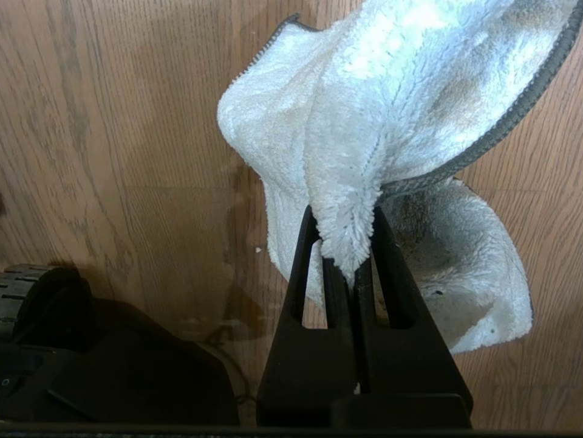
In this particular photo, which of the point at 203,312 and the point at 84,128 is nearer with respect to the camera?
the point at 84,128

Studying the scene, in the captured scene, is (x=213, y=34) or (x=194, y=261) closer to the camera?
(x=213, y=34)

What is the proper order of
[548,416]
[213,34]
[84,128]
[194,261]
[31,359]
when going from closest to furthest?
[31,359]
[213,34]
[84,128]
[194,261]
[548,416]

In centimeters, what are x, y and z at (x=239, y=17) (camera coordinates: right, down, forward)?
(-5.2, -20.3, 39.7)

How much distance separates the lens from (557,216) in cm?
46.1

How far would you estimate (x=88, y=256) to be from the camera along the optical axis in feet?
1.69

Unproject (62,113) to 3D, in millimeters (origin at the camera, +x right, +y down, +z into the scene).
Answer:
(-254, -117, 444)

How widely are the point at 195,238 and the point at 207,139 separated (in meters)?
0.13

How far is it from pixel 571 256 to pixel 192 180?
47.9cm

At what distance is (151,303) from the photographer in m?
0.54

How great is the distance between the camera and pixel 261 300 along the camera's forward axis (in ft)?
1.73

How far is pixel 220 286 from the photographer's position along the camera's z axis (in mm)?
521

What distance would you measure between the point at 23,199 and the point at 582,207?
0.68 meters

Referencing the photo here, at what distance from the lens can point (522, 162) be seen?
0.44m

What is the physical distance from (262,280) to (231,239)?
69 millimetres

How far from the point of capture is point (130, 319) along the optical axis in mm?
549

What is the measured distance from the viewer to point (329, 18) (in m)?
0.39

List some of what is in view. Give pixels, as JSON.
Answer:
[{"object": "pale blue-green cloth", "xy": [395, 109]}]
